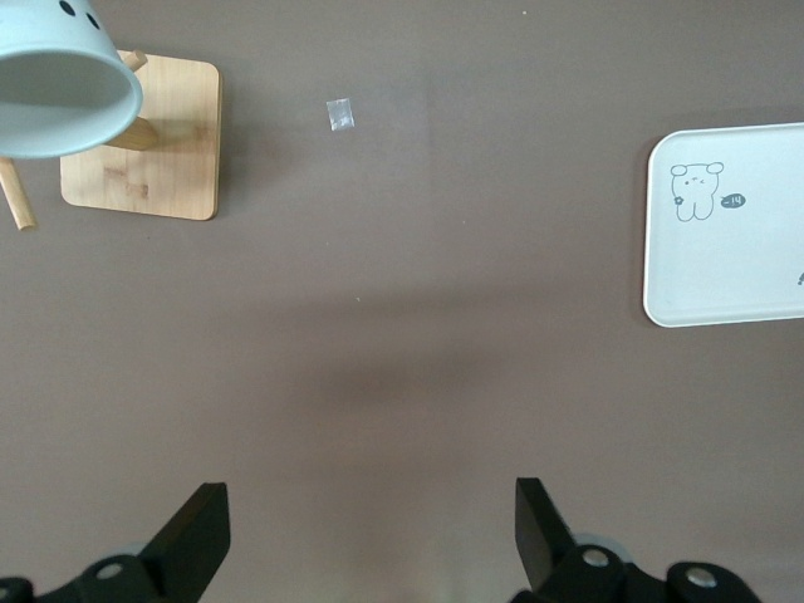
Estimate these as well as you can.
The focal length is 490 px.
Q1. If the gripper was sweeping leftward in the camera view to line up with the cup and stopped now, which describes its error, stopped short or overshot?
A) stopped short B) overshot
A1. A

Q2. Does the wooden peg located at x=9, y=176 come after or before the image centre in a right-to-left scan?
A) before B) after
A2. B

